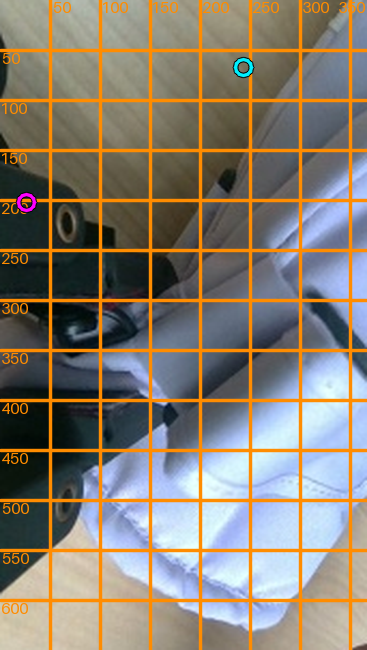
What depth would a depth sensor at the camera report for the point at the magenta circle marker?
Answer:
6 centimetres
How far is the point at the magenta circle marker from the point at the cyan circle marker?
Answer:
10 centimetres
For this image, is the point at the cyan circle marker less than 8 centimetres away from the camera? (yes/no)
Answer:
No
